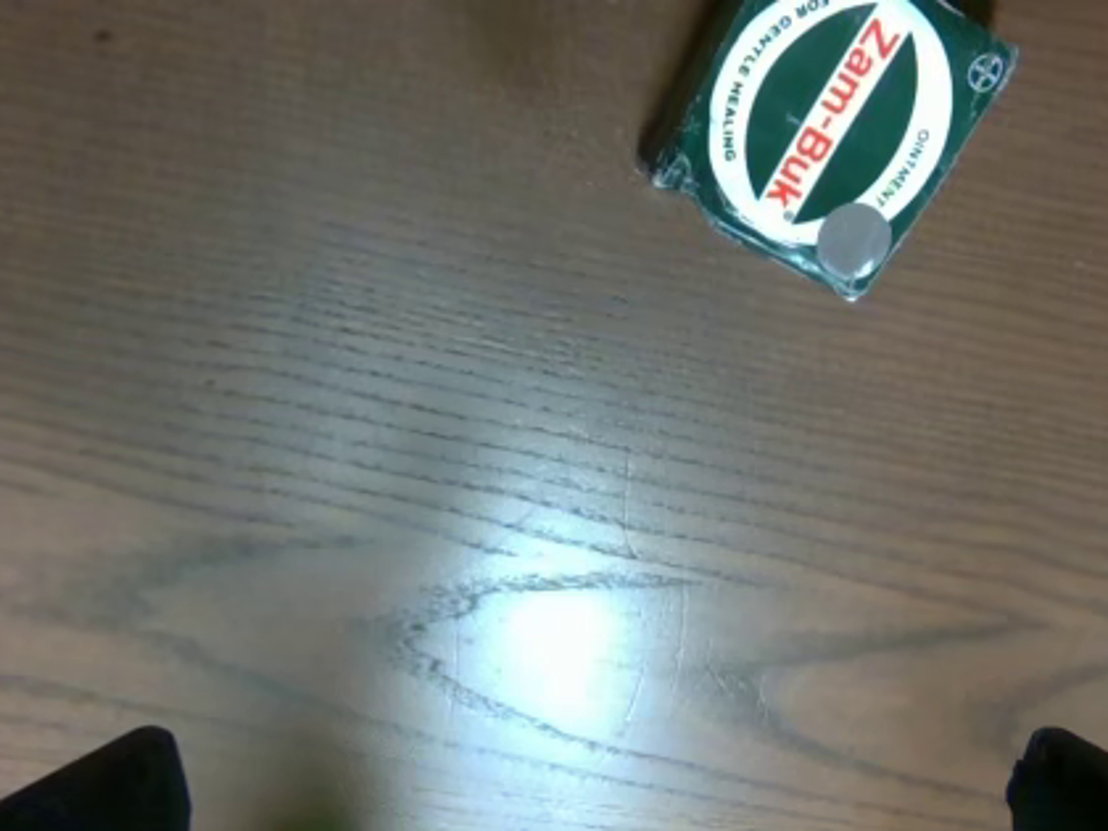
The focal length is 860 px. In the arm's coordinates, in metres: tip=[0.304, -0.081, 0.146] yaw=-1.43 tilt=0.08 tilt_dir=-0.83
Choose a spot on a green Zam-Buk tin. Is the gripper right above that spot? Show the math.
Green Zam-Buk tin: at (834, 96)
Spot straight below the gripper: (555, 369)
Gap right in the image: about 0.061 m
Gap up in the image: about 0.071 m
Image right, in the arm's axes = (cos(yaw), sin(yaw)) = (cos(-1.43), sin(-1.43)) = (0.140, -0.990)
Image up, in the arm's axes = (-sin(yaw), cos(yaw)) = (0.990, 0.140)
Move = gap right * image right + gap up * image up = 0.061 * (0.140, -0.990) + 0.071 * (0.990, 0.140) = (0.079, -0.050) m
New position = tip + move = (0.304, -0.081) + (0.079, -0.050) = (0.383, -0.131) m
Length of the move = sqrt(0.079^2 + (-0.050)^2) = 0.093 m
Lined up (within 0.02 m)? 0.093 >= 0.02, so no
